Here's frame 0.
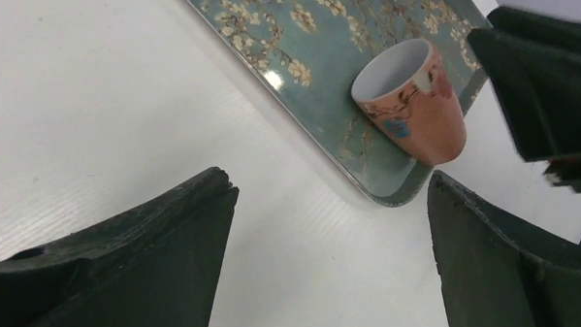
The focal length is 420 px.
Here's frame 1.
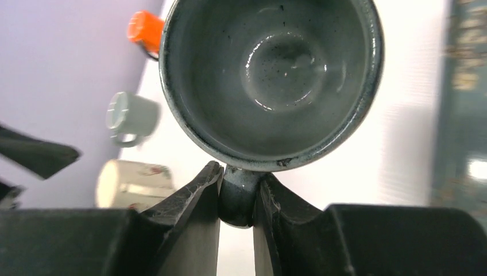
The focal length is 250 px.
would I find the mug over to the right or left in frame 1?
left
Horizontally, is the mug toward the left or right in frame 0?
right
